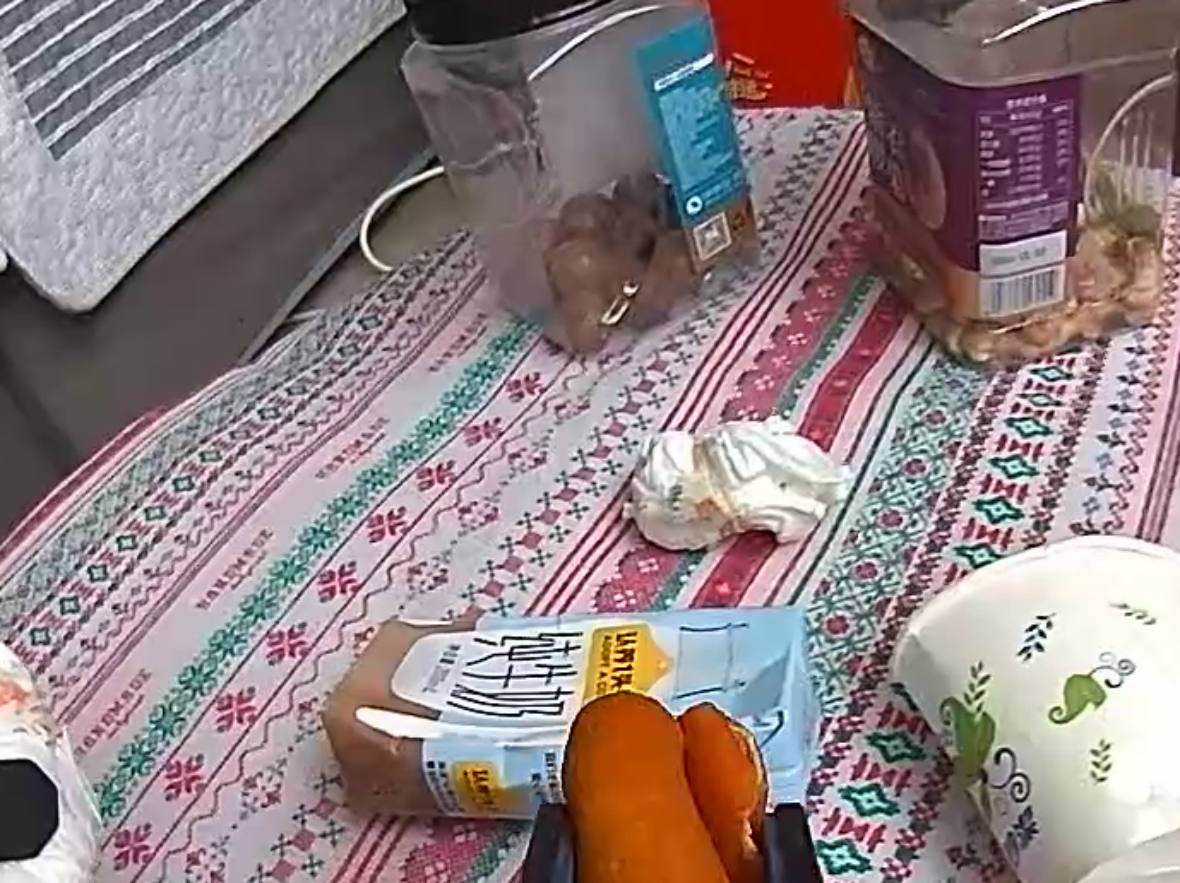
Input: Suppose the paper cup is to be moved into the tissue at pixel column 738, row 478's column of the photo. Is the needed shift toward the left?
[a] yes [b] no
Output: [a]
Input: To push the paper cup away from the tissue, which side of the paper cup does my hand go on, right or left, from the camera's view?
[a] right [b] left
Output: [b]
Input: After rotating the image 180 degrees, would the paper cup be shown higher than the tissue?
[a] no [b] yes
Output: [b]
